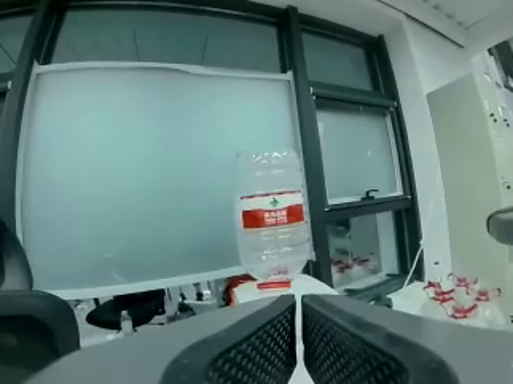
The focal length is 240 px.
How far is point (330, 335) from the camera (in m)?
0.09
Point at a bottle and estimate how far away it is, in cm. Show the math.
Position in the image: (271, 230)
Endpoints: (238, 219), (305, 219)
Apparent span = 305 - 238 = 67 px
True span: about 20.2 cm
Distance = focal length * true span / apparent span = 240 * 20.2 / 67 = 72.4 cm
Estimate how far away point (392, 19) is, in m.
1.74
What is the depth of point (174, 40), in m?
1.30
